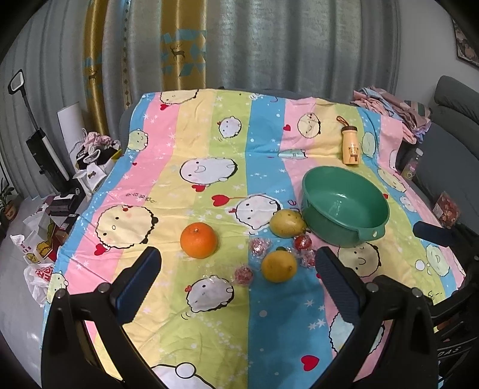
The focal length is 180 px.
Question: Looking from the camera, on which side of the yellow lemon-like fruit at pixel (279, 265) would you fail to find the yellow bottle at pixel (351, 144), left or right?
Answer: left

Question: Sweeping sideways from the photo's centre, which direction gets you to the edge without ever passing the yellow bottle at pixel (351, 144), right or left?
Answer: left

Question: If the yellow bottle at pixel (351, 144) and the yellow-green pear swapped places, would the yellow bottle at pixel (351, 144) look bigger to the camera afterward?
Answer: yes

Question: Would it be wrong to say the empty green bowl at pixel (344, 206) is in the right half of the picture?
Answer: no

